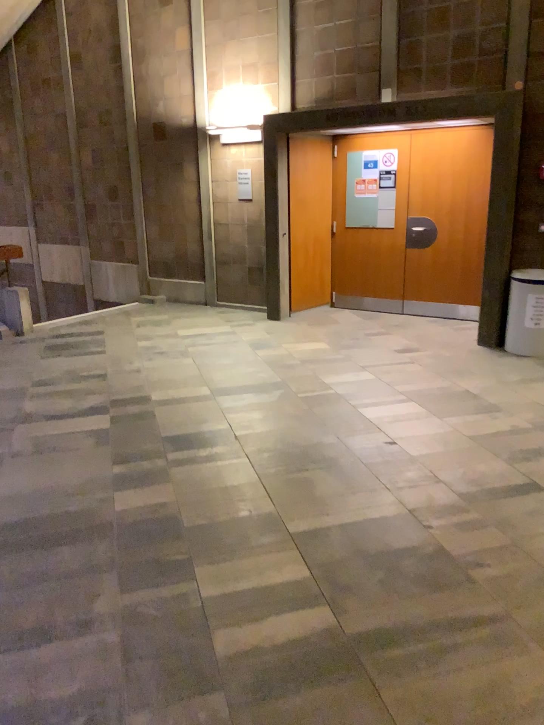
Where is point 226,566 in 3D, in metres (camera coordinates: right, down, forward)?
(-0.18, 0.87, 2.46)

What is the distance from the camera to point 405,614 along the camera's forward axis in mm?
2178

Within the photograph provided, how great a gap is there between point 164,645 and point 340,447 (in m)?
1.75

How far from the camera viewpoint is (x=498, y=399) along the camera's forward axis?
4340mm

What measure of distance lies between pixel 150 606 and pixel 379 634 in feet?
2.76

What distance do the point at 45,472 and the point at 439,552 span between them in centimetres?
211

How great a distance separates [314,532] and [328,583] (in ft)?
1.17

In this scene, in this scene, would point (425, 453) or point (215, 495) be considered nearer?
point (215, 495)

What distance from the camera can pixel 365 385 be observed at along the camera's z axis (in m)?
4.66

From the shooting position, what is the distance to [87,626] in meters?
2.14

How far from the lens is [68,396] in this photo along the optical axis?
4.51m

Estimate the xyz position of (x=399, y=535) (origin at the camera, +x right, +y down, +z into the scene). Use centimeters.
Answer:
(57, 80, 267)

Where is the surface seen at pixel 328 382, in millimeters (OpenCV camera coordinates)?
(453, 218, 4715)

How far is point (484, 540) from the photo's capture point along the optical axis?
260cm

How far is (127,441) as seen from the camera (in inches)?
145

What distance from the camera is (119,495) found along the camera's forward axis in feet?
9.98

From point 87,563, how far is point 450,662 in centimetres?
145

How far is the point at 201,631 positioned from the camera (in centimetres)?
211

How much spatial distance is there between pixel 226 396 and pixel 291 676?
103 inches
